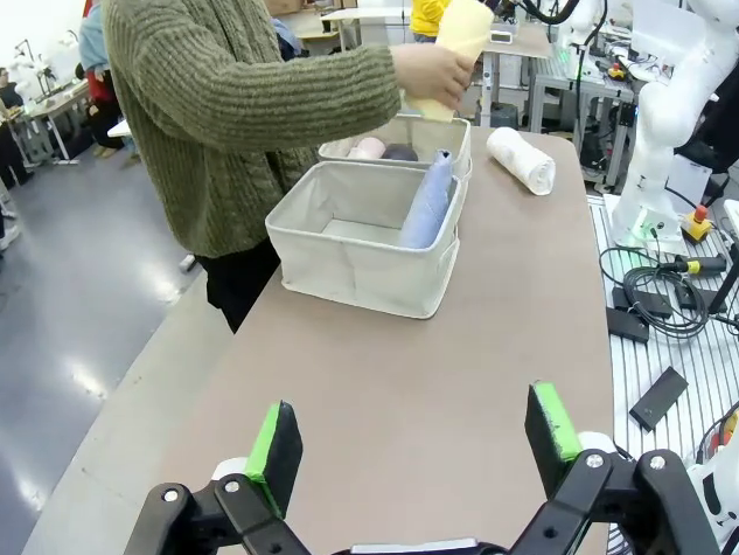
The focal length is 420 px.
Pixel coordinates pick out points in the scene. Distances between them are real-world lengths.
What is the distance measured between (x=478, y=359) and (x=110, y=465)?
152.9 cm

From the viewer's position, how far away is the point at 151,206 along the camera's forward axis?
274.2 cm

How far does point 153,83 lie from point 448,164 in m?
0.476

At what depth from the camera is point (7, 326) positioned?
77.82 inches

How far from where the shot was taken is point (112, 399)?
157.0cm

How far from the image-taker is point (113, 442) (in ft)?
4.647

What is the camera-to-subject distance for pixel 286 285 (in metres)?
0.736

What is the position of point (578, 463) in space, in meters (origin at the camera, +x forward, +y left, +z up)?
(0.086, -0.050, -0.044)

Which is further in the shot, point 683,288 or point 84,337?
point 84,337

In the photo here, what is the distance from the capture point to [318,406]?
56.9cm

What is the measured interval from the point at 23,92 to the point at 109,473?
173.83 inches

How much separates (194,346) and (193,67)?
153.1cm

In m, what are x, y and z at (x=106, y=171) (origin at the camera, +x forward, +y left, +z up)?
(3.329, 2.434, 0.994)

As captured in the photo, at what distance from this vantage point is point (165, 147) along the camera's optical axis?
0.632 meters

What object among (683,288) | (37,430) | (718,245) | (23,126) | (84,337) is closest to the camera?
(683,288)

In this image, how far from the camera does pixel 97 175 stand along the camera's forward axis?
3.300m

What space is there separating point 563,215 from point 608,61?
2.491 m

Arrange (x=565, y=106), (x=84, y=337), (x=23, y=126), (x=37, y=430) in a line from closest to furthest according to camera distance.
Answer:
(x=37, y=430), (x=84, y=337), (x=565, y=106), (x=23, y=126)

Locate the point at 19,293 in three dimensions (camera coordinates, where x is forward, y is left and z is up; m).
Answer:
(2.194, 2.398, -0.102)

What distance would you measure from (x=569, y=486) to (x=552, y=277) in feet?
2.267

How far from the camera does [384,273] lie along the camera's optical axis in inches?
24.68

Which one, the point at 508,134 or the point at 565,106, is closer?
the point at 508,134

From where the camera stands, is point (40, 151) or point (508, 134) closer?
point (508, 134)
